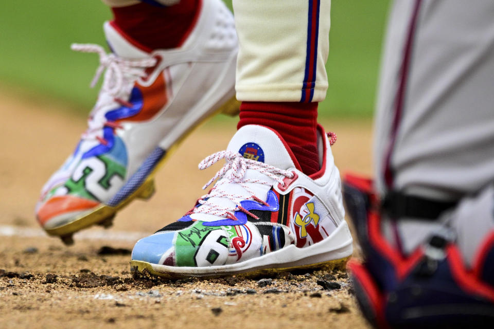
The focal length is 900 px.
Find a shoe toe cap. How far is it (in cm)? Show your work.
Pixel: (63, 209)
Opposite edges: (36, 217), (98, 202)
Size in pixels = √((98 - 36)² + (217 - 202)²) = 64 px
Real size ≈ 10.1 cm
Distance from the camera = focal length · real size / size in pixels = 900 · 10.1 / 64 = 142.0 cm
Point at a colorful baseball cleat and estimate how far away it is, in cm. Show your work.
Pixel: (254, 216)
Opposite edges: (130, 262), (339, 185)
Size in pixels = √((339 - 130)² + (262 - 185)²) = 223 px
Real size ≈ 28.7 cm
Distance from the camera = focal length · real size / size in pixels = 900 · 28.7 / 223 = 115.8 cm
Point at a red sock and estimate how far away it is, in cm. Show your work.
Pixel: (288, 127)
Opposite edges: (243, 102), (317, 148)
Size in pixels = √((317 - 243)² + (148 - 102)²) = 87 px
Real size ≈ 11.7 cm
Distance from the camera = focal length · real size / size in pixels = 900 · 11.7 / 87 = 121.0 cm
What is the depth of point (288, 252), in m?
1.16
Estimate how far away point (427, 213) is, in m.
0.84
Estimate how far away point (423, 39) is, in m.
0.84
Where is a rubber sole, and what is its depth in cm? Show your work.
Pixel: (267, 261)
Opposite edges: (135, 272), (352, 249)
Size in pixels = √((352 - 135)² + (272 - 249)²) = 218 px
Real size ≈ 28.3 cm
Distance from the camera = focal length · real size / size in pixels = 900 · 28.3 / 218 = 116.8 cm
